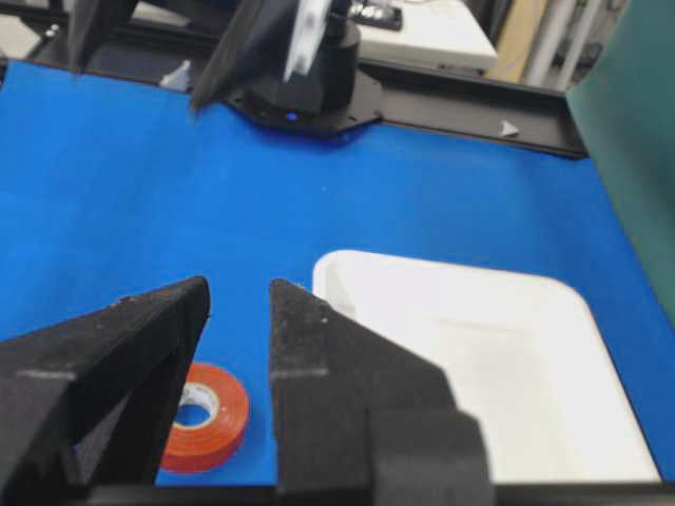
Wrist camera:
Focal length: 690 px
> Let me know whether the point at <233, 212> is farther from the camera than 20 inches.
Yes
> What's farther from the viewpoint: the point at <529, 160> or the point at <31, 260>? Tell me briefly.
The point at <529, 160> is the farther one.
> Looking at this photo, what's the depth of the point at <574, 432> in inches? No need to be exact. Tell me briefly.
Close to 19 inches.
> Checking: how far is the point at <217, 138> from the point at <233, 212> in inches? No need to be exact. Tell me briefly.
That's roughly 5 inches.
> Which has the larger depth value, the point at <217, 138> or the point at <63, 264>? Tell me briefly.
Probably the point at <217, 138>.
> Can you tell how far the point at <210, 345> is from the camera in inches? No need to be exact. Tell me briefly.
Maybe 19 inches.
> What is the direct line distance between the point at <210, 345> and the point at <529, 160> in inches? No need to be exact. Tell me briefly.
It comes to 18 inches.
